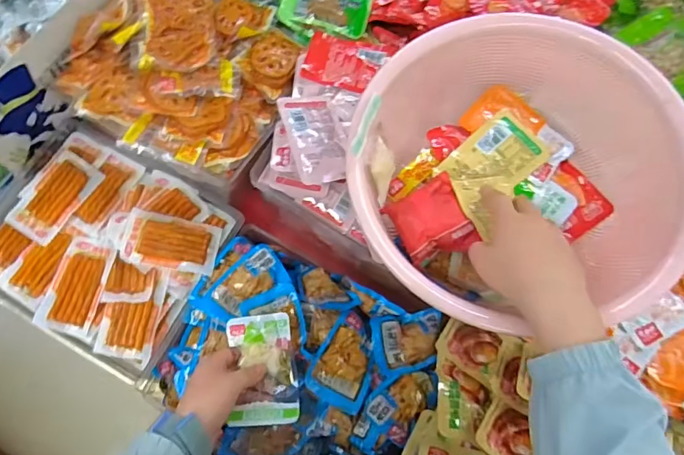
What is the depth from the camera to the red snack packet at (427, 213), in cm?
51.0
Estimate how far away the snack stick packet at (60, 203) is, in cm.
66.9
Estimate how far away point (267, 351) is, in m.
0.54
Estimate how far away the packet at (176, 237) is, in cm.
63.7
